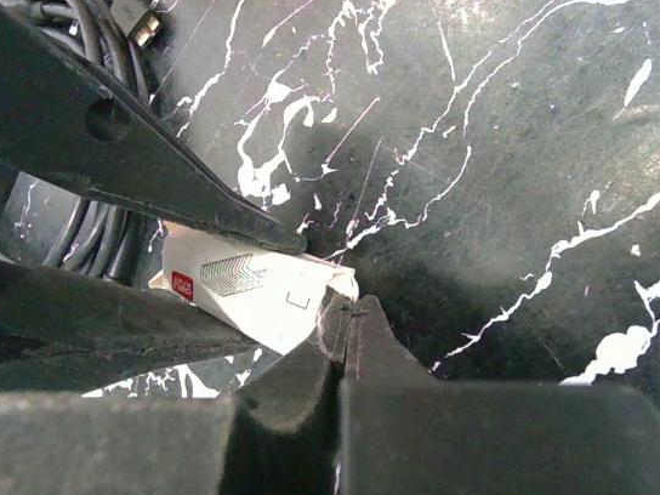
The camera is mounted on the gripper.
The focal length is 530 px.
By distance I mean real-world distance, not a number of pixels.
1. I want to know how far the spot at pixel (180, 27) is from the spot at pixel (72, 151).
0.13 meters
2. Need depth of the spot at pixel (180, 27) from the camera.
0.20 meters
3. please estimate depth for the spot at pixel (127, 176)
0.11 meters
4. Calculate the distance from the spot at pixel (127, 176) to the spot at pixel (360, 182).
0.07 meters
